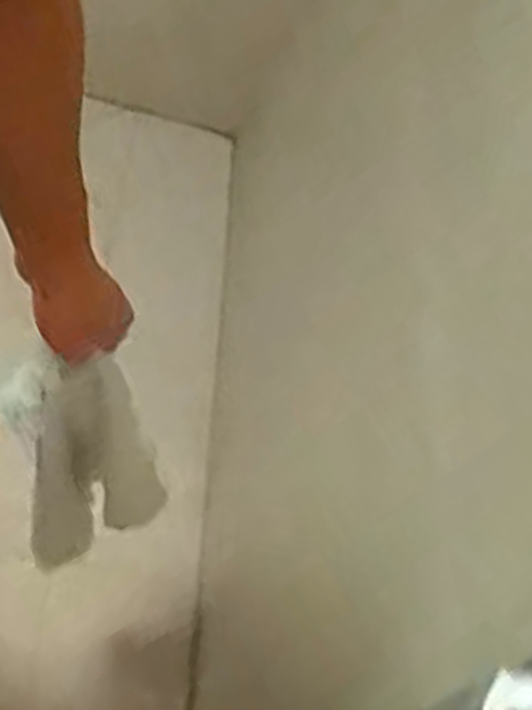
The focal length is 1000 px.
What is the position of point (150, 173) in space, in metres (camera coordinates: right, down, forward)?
(-0.229, -0.360, 1.942)

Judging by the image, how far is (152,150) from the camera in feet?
6.356

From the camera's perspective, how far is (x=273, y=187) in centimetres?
169.5

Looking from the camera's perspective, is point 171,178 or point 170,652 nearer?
point 170,652

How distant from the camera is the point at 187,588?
57.68 inches

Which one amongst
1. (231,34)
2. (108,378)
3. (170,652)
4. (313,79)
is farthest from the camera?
(231,34)

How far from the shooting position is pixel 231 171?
183.7 centimetres

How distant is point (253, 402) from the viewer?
5.254 ft

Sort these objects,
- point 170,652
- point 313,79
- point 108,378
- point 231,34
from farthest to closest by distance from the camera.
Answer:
1. point 231,34
2. point 313,79
3. point 170,652
4. point 108,378

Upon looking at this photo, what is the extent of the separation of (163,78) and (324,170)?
535 millimetres

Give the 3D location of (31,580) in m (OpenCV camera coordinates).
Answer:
(-0.328, 0.309, 1.436)

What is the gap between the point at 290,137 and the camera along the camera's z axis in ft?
5.414

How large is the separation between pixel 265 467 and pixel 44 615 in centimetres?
36.3

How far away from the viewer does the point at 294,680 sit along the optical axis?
4.037ft

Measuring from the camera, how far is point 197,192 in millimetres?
1872

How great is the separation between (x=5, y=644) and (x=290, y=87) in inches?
37.60

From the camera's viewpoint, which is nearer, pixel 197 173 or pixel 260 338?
pixel 260 338

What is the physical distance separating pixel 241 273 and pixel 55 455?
3.012 ft

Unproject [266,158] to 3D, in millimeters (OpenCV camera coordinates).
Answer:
(1, -343, 1717)

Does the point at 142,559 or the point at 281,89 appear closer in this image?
the point at 142,559

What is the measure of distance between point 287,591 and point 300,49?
0.873 meters

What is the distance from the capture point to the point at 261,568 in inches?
53.38

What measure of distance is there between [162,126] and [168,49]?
0.509 ft
